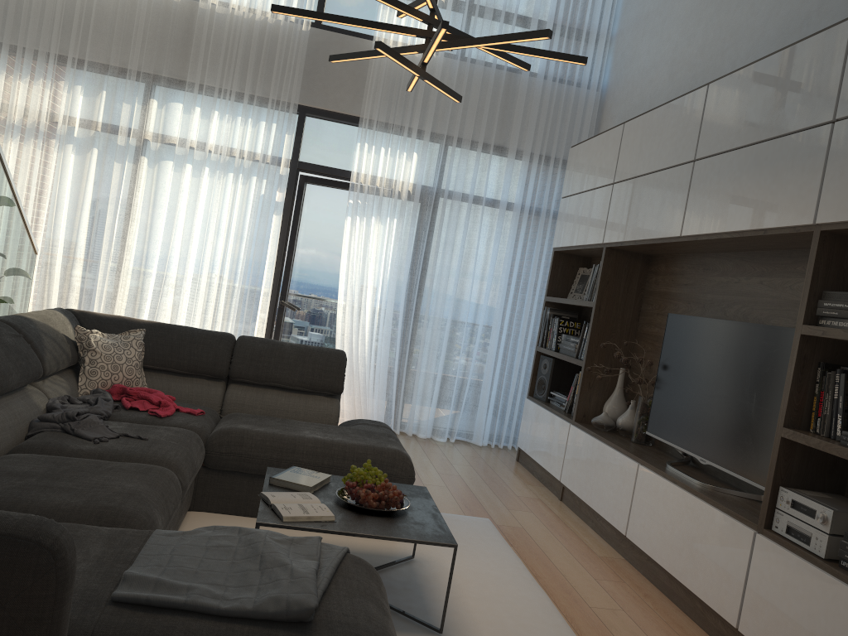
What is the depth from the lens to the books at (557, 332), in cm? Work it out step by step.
Edges: (565, 316), (555, 351)
Physical span across the line of sight ≈ 27.5 cm
Apparent span = √((565 − 555)² + (351 − 316)²) = 36 px
Focal length ≈ 730 px
Distance from the camera = focal length × physical span / apparent span = 730 × 27.5 / 36 = 557.6 cm
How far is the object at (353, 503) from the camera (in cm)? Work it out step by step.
Edges: (335, 493), (410, 505)
Physical span across the line of sight ≈ 29.5 cm
Apparent span = √((410 − 335)² + (505 − 493)²) = 76 px
Distance from the camera = focal length × physical span / apparent span = 730 × 29.5 / 76 = 283.4 cm
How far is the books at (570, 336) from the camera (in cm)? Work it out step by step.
Edges: (569, 318), (569, 355)
Physical span across the line of sight ≈ 27.2 cm
Apparent span = 355 − 318 = 37 px
Distance from the camera = focal length × physical span / apparent span = 730 × 27.2 / 37 = 536.6 cm
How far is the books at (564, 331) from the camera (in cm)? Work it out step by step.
Edges: (557, 316), (558, 352)
Physical span across the line of sight ≈ 26.3 cm
Apparent span = √((558 − 557)² + (352 − 316)²) = 36 px
Distance from the camera = focal length × physical span / apparent span = 730 × 26.3 / 36 = 533.3 cm
